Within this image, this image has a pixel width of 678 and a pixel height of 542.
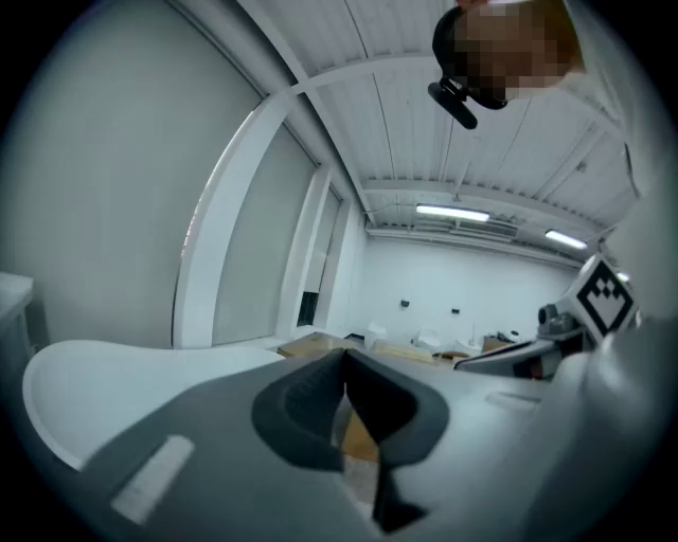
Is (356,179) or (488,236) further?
(488,236)

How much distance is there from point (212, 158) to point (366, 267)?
3.663 m

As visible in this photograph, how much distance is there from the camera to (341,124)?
1.527m

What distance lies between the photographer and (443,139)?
1.412m

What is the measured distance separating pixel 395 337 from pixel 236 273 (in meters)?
3.567

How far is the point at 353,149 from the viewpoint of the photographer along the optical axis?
77.03 inches

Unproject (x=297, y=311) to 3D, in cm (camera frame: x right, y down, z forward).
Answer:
(-50.9, 46.6, 174.9)

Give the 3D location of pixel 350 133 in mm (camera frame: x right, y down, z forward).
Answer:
(107, -1780, 1686)

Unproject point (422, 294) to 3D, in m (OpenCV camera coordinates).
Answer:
(1.920, 0.571, 3.554)

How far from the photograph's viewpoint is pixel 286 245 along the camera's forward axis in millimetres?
1730

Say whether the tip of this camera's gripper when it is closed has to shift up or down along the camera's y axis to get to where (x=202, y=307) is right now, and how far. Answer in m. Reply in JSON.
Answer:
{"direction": "down", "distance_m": 0.177}

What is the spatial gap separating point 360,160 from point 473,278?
142.40 inches

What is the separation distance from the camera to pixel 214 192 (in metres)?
0.771

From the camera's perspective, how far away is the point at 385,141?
1706 mm

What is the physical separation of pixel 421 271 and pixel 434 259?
1.510ft

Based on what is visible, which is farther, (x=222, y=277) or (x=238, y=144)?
(x=222, y=277)

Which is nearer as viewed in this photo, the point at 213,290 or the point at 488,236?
the point at 213,290

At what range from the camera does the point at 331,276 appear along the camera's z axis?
2.623 metres

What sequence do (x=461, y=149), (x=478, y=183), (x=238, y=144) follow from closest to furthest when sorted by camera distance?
(x=238, y=144)
(x=461, y=149)
(x=478, y=183)

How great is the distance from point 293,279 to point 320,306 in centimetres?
98.4

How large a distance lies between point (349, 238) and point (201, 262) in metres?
2.416

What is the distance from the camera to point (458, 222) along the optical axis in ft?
9.430

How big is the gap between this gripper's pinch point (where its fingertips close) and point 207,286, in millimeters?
1116

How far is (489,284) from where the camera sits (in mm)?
3064

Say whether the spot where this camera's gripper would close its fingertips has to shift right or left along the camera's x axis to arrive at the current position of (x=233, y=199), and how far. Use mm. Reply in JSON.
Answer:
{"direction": "left", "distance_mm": 733}

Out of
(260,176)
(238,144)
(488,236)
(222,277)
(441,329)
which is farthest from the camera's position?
(441,329)

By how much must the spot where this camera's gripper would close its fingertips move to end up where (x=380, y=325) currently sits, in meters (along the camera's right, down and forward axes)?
(0.940, 1.276, 3.592)
